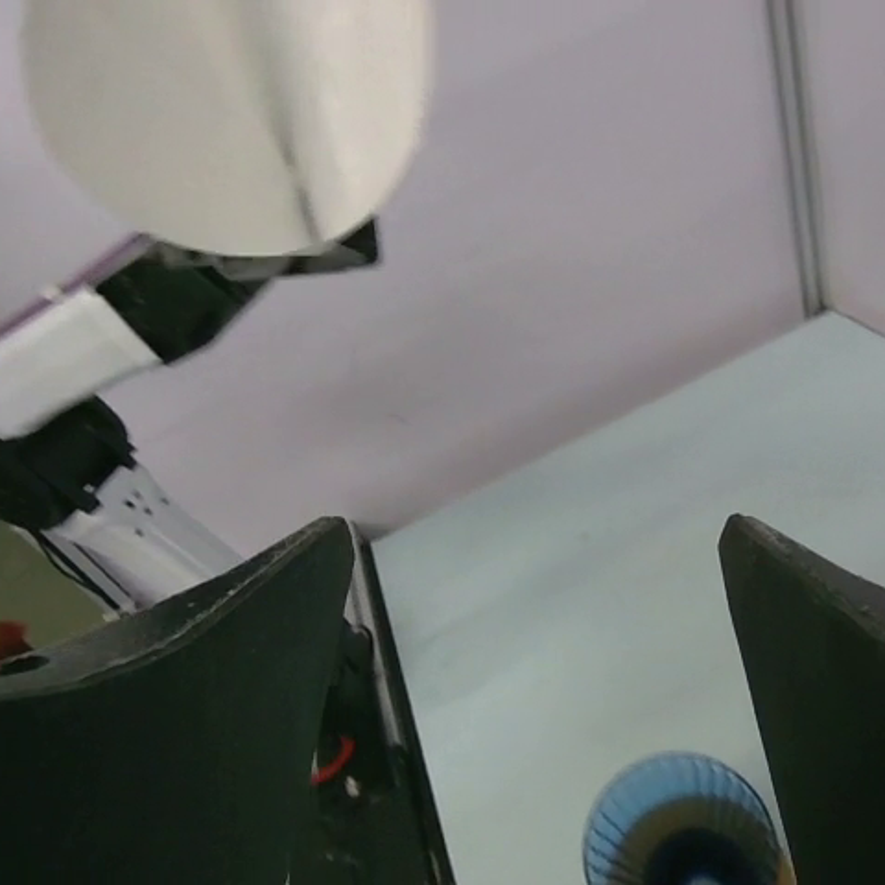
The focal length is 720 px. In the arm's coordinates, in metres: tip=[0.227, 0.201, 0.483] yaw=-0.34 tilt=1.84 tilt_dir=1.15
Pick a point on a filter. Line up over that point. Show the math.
Filter: pixel (677, 819)
Spot straight below the gripper: below the image
Error right in the image ≈ -0.014 m
Error up in the image ≈ 0.097 m
Image right, in the arm's axes = (cos(yaw), sin(yaw)) = (cos(-0.34), sin(-0.34)) = (0.943, -0.333)
Image up, in the arm's axes = (-sin(yaw), cos(yaw)) = (0.333, 0.943)
Move = error right × image right + error up × image up = -0.014 × (0.943, -0.333) + 0.097 × (0.333, 0.943) = (0.019, 0.096) m
Goal = tip + move = (0.227, 0.201) + (0.019, 0.096) = (0.246, 0.297) m
Length of the move = √(0.019² + 0.096²) = 0.098 m
Lined up before the move (within 0.02 m)? 0.098 ≥ 0.02, so no
